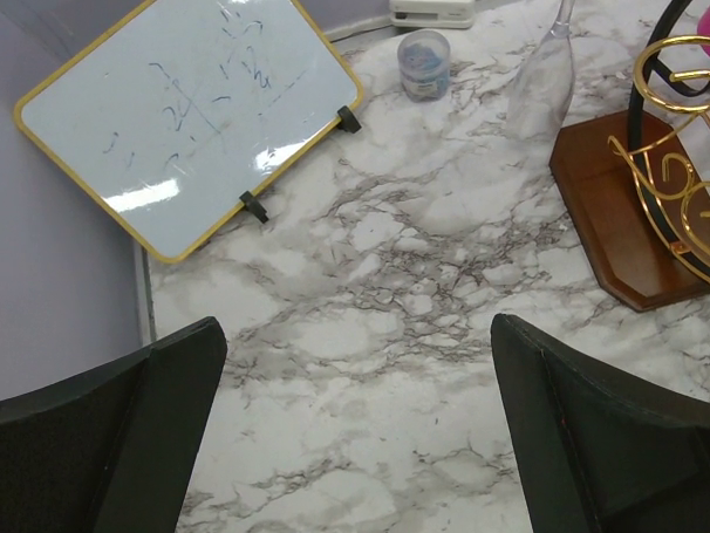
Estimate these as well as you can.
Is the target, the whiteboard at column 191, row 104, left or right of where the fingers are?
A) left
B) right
A) left
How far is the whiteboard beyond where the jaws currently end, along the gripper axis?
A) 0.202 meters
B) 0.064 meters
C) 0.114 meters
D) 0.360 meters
D) 0.360 meters
